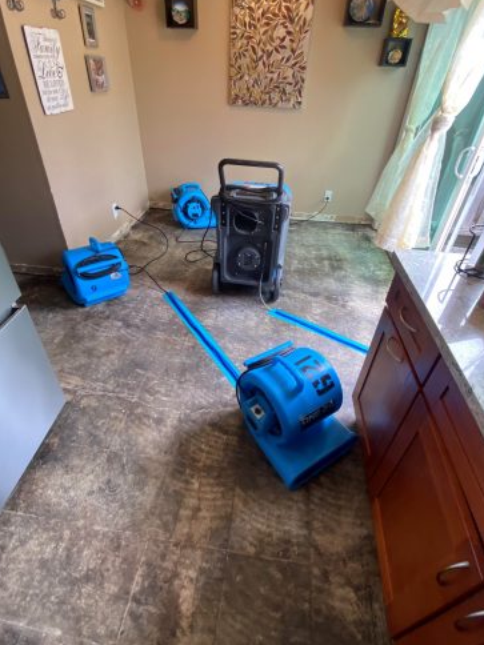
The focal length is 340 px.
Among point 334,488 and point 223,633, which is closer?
point 223,633

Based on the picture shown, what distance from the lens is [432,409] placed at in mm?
909

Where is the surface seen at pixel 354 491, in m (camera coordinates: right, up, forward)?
(0.45, -0.67, 1.41)

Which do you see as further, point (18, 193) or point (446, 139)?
point (446, 139)

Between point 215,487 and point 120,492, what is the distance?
1.23 feet

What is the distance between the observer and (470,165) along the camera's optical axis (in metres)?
2.26

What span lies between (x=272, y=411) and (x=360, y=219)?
284 cm

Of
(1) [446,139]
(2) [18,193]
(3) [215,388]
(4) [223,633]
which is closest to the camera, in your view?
(4) [223,633]

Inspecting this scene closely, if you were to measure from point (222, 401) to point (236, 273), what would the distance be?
1.00 m

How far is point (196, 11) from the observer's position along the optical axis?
8.60 ft

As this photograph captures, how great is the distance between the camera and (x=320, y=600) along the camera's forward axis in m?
1.15

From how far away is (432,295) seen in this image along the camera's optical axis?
1.02 meters

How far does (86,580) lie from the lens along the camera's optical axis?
1160 mm

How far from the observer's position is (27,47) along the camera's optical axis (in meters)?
1.77

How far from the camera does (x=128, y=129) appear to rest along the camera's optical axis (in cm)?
307

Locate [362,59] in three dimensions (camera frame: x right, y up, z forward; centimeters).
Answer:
(101, 222, 273)

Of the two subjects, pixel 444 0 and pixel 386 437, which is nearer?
pixel 386 437

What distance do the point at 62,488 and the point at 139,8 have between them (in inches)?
140

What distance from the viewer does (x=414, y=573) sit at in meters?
0.94

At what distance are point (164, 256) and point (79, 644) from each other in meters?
2.40

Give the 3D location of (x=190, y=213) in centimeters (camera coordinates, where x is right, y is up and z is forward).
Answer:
(-51, 108, 325)

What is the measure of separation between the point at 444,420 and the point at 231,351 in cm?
130

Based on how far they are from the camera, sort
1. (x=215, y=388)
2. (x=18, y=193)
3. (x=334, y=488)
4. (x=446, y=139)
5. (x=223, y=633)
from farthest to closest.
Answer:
(x=446, y=139) → (x=18, y=193) → (x=215, y=388) → (x=334, y=488) → (x=223, y=633)
